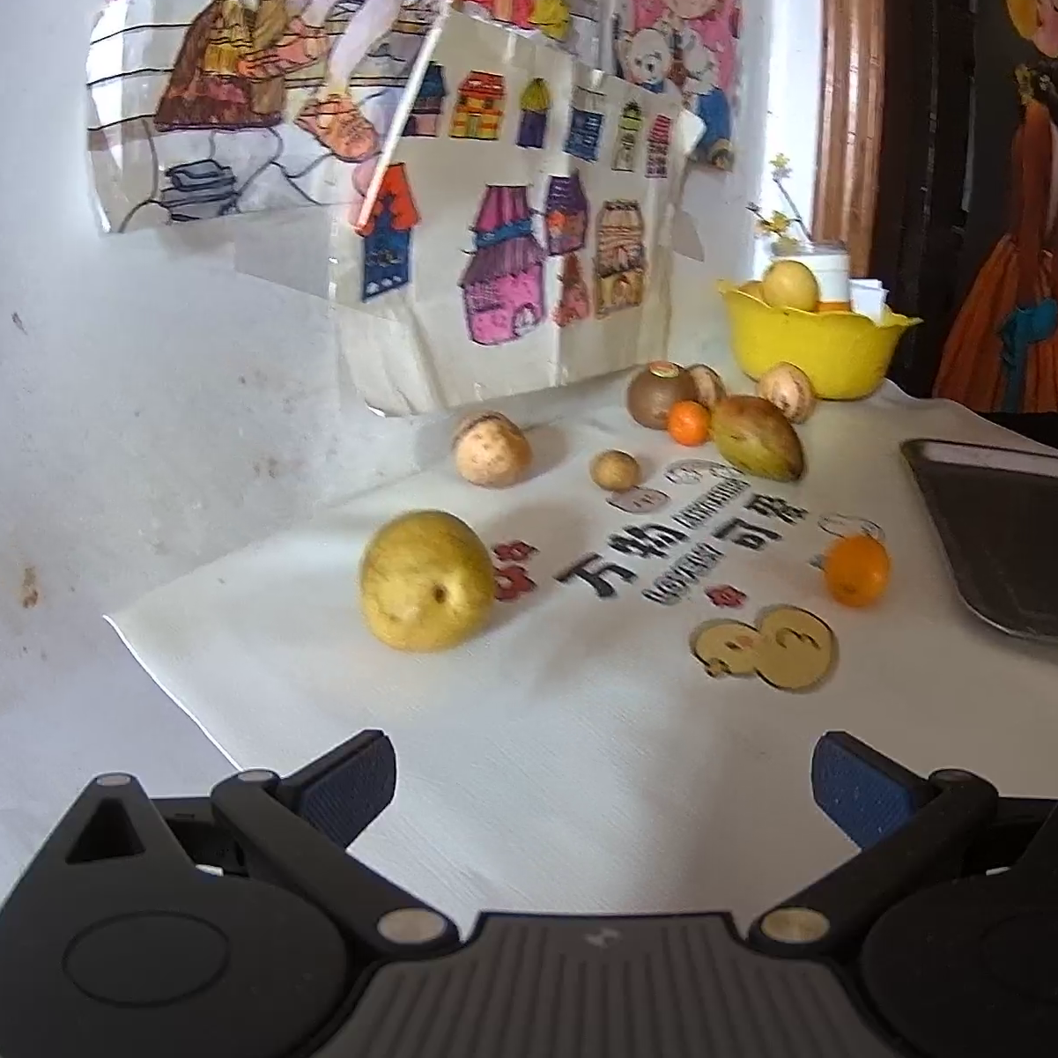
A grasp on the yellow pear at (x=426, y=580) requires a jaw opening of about 5.2 cm.
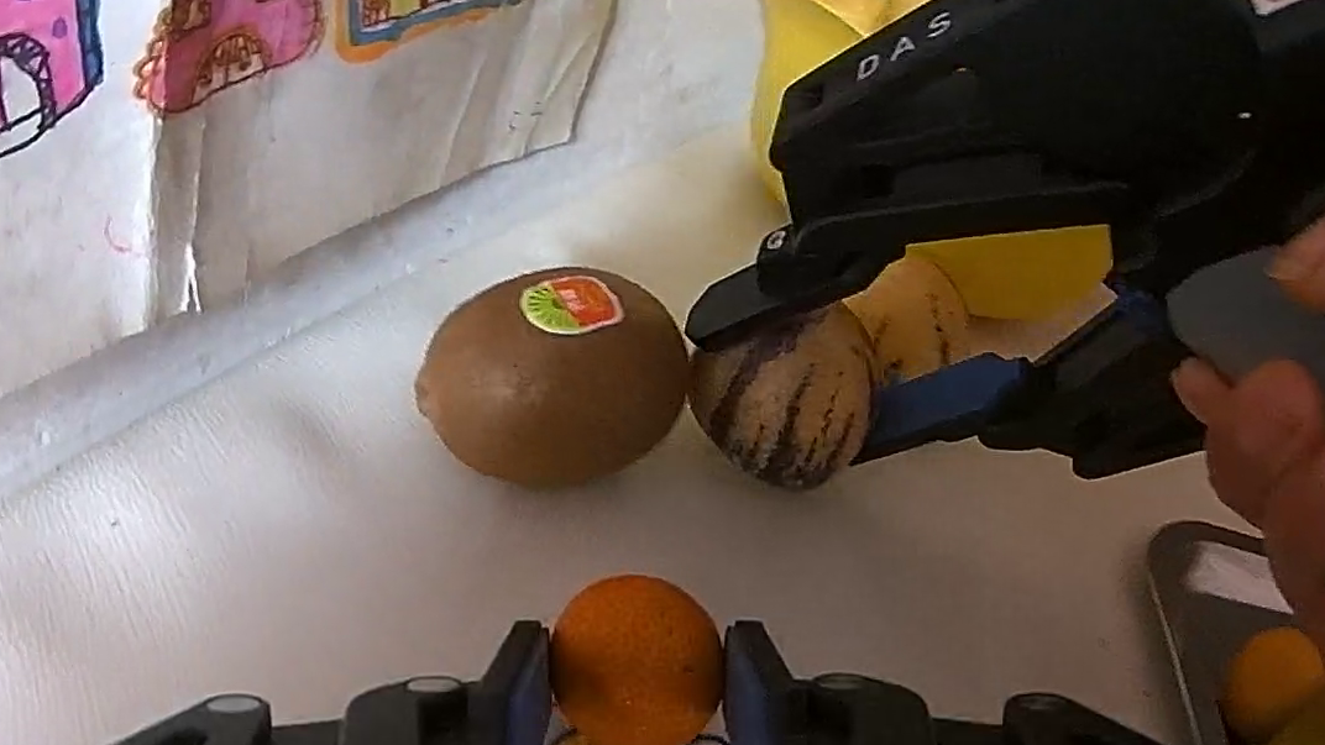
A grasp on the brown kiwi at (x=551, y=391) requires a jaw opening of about 6.1 cm.
